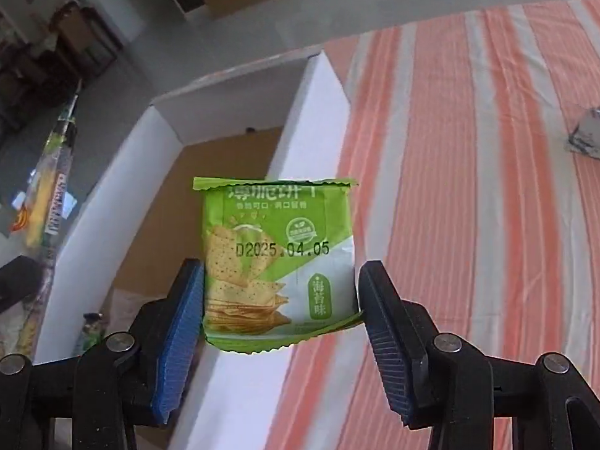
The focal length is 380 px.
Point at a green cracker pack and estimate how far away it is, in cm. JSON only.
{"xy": [278, 255], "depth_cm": 11.9}
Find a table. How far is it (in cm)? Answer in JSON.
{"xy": [531, 286], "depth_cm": 24.9}
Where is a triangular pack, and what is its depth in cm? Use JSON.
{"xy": [591, 134], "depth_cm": 28.7}
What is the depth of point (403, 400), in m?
0.072
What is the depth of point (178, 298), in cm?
9.7
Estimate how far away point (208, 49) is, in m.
2.602
